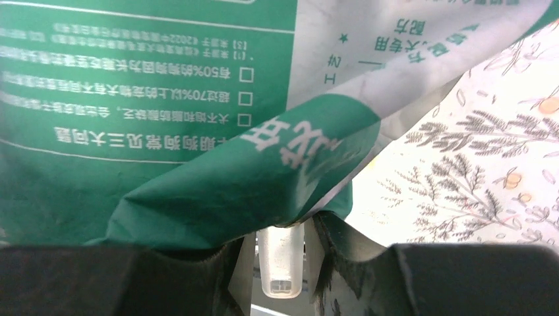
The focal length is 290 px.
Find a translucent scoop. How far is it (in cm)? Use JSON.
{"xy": [280, 240], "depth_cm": 13.0}
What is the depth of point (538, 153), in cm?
21.3
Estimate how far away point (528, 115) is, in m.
0.20
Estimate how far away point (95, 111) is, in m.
0.07
